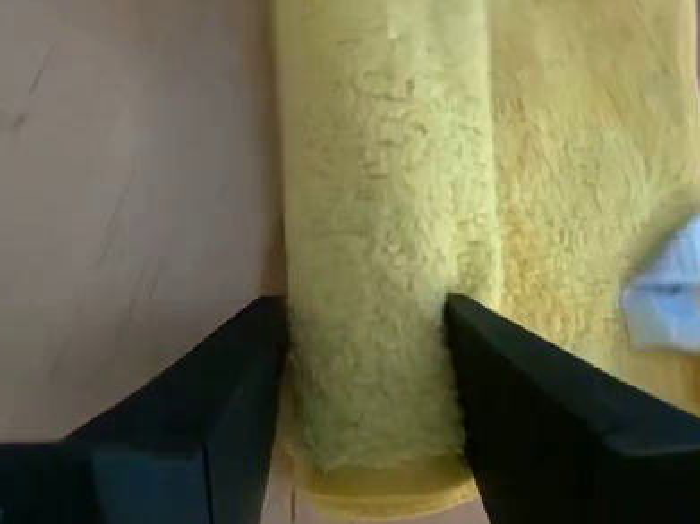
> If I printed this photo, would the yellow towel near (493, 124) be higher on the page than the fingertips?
yes
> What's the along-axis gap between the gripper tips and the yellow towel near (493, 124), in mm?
29
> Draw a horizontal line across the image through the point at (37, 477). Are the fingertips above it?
yes
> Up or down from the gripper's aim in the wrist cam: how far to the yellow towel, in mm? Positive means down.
-32
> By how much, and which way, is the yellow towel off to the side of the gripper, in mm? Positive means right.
31
